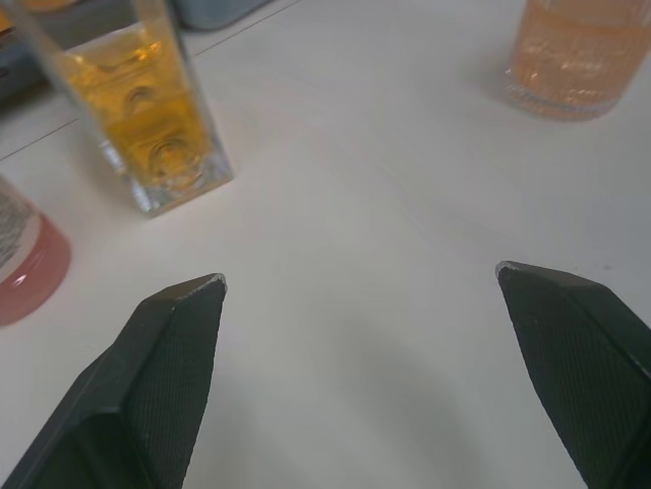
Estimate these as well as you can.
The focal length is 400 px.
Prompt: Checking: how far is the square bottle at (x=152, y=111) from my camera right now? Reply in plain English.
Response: Estimated at 18.4 cm.

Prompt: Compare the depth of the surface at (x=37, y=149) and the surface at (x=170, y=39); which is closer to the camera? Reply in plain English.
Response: The surface at (x=170, y=39) is nearer.

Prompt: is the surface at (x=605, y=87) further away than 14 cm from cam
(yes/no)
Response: Yes.

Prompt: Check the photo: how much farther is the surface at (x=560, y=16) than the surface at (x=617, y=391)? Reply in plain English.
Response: Around 13.7 cm, I think.

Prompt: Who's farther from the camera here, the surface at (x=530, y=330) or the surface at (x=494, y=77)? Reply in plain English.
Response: That's the surface at (x=494, y=77).

